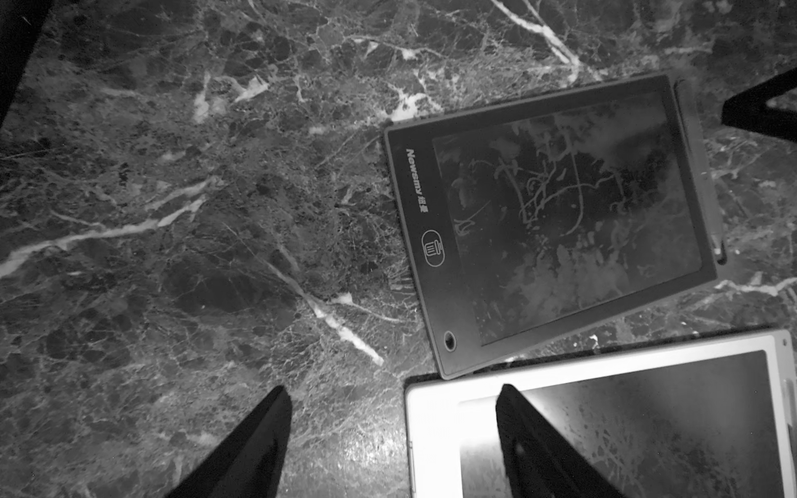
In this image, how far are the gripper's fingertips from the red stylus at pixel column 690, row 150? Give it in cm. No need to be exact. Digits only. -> 26
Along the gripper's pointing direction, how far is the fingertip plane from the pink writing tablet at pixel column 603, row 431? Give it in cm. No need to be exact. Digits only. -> 4
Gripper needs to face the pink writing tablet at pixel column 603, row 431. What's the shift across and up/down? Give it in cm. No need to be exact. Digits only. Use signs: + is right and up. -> +13, -9
